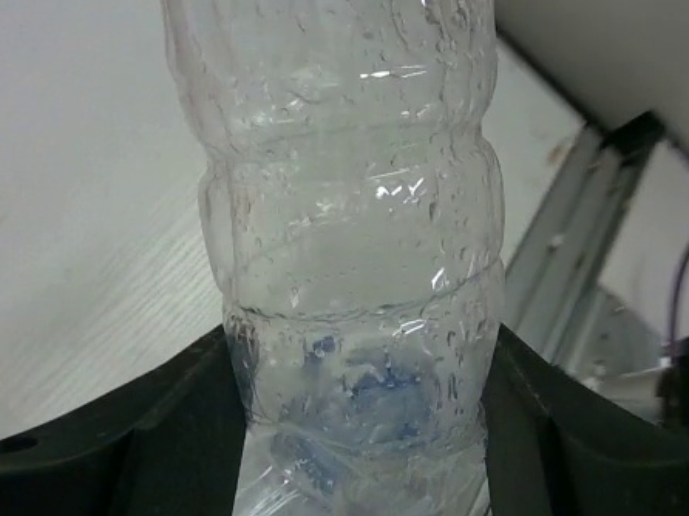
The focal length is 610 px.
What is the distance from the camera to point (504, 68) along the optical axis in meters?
0.541

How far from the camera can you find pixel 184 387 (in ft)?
0.336

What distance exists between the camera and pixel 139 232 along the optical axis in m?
0.364

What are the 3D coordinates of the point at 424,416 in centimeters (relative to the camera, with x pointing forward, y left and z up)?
(11.2, -1.5, -3.0)

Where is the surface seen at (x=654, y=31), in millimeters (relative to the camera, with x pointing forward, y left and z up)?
(519, -276, 202)

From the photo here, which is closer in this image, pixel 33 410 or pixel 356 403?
pixel 356 403

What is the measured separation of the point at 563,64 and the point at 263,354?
54.8 cm

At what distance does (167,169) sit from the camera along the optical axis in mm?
384

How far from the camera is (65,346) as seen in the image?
32.9cm

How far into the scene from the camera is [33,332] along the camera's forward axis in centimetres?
32.5

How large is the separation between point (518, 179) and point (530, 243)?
0.057 metres

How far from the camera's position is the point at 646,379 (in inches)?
16.20

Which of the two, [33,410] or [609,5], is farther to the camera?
[609,5]

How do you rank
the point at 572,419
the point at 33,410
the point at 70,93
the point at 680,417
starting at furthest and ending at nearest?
the point at 70,93, the point at 680,417, the point at 33,410, the point at 572,419

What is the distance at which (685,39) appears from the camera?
0.511 meters

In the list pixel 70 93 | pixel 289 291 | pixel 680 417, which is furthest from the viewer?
pixel 70 93

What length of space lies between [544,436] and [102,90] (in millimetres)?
373

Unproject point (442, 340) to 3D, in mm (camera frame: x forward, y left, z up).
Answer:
(112, -18, -16)

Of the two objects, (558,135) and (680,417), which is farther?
(558,135)

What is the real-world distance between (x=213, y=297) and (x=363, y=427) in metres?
0.270

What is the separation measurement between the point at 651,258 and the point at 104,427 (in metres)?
0.551

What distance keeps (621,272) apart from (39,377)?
449 millimetres

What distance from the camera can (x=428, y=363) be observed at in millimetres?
111
